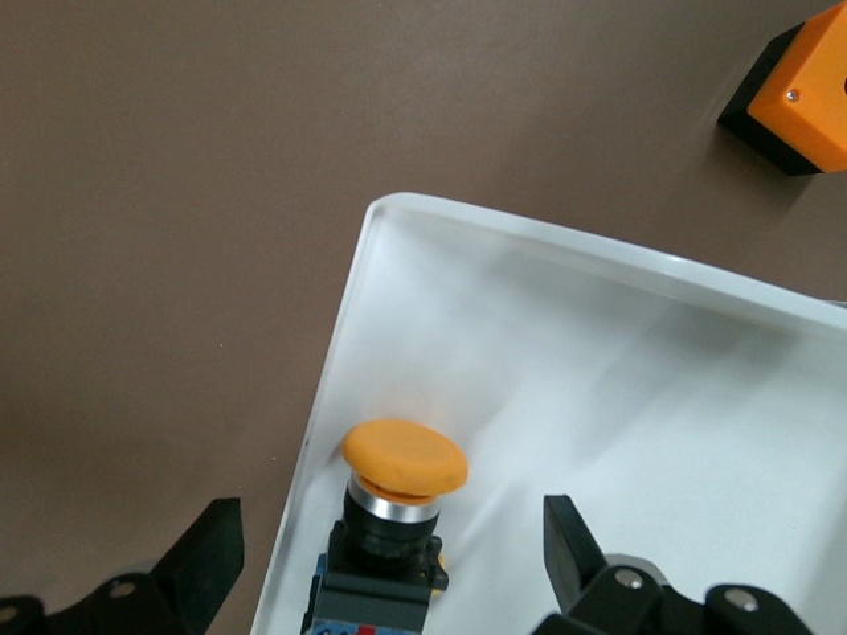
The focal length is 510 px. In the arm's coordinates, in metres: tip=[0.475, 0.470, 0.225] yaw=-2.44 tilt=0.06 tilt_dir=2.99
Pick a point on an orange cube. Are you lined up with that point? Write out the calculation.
Orange cube: at (800, 98)
Going straight down, the gripper lands at: (392, 505)
Offset right in the image: about 0.253 m
Offset up in the image: about 0.166 m
Image right, in the arm's axes = (cos(yaw), sin(yaw)) = (cos(-2.44), sin(-2.44)) = (-0.764, -0.645)
Image up, in the arm's axes = (-sin(yaw), cos(yaw)) = (0.645, -0.764)
Move = offset right * image right + offset up * image up = 0.253 * (-0.764, -0.645) + 0.166 * (0.645, -0.764) = (-0.086, -0.290) m
Goal = tip + move = (0.475, 0.470) + (-0.086, -0.290) = (0.389, 0.180) m
Distance to move = sqrt((-0.086)^2 + (-0.290)^2) = 0.302 m
Lined up (within 0.02 m)? 0.302 >= 0.02, so no
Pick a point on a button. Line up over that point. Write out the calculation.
Button: at (397, 498)
Going straight down, the gripper lands at: (392, 505)
Offset right in the image: about 0.002 m
Offset up in the image: about 0.010 m
Image right, in the arm's axes = (cos(yaw), sin(yaw)) = (cos(-2.44), sin(-2.44)) = (-0.764, -0.645)
Image up, in the arm's axes = (-sin(yaw), cos(yaw)) = (0.645, -0.764)
Move = offset right * image right + offset up * image up = 0.002 * (-0.764, -0.645) + 0.010 * (0.645, -0.764) = (0.005, -0.009) m
Goal = tip + move = (0.475, 0.470) + (0.005, -0.009) = (0.480, 0.461) m
Distance to move = sqrt(0.005^2 + (-0.009)^2) = 0.010 m
Already lined up (within 0.02 m)? 0.010 < 0.02, so yes
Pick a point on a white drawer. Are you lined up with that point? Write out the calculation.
White drawer: at (635, 396)
Going straight down, the gripper lands at: (392, 505)
Offset right in the image: about 0.083 m
Offset up in the image: about 0.031 m
Image right, in the arm's axes = (cos(yaw), sin(yaw)) = (cos(-2.44), sin(-2.44)) = (-0.764, -0.645)
Image up, in the arm's axes = (-sin(yaw), cos(yaw)) = (0.645, -0.764)
Move = offset right * image right + offset up * image up = 0.083 * (-0.764, -0.645) + 0.031 * (0.645, -0.764) = (-0.043, -0.077) m
Goal = tip + move = (0.475, 0.470) + (-0.043, -0.077) = (0.432, 0.393) m
Distance to move = sqrt((-0.043)^2 + (-0.077)^2) = 0.088 m
Lined up (within 0.02 m)? 0.088 >= 0.02, so no
